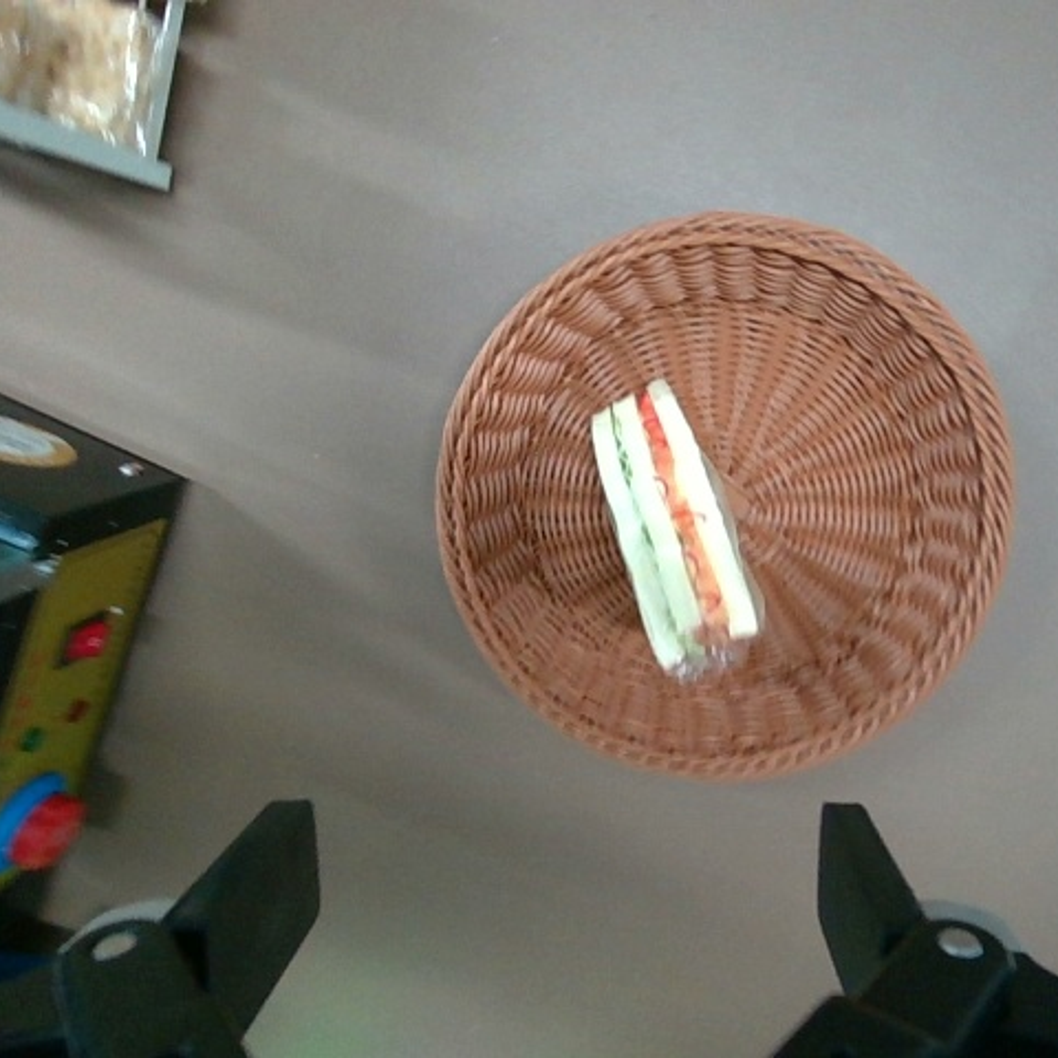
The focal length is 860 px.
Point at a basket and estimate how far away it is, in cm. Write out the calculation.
Pixel: (898, 397)
Endpoints: (439, 495), (1012, 495)
Size in the image = 1012 - 439 = 573 px
True size: about 29.1 cm
Distance = focal length * true size / size in the image = 860 * 29.1 / 573 = 43.7 cm
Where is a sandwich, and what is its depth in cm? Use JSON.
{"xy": [677, 541], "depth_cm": 39.7}
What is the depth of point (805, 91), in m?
0.44
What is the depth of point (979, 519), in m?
0.44
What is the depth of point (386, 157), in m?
0.45
